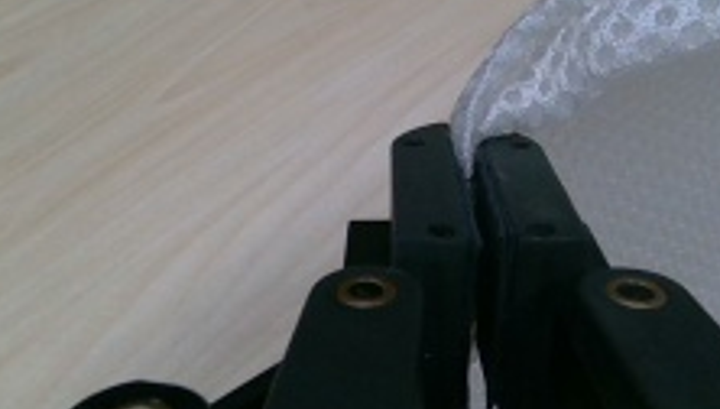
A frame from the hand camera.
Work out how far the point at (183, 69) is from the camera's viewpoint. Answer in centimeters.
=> 29.1 centimeters
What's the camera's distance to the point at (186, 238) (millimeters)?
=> 262 millimeters
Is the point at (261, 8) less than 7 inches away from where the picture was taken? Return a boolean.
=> false
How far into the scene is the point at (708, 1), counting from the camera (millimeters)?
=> 123 millimeters
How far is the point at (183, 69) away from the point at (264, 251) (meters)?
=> 0.088 meters
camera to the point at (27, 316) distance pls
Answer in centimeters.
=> 25.5 centimeters
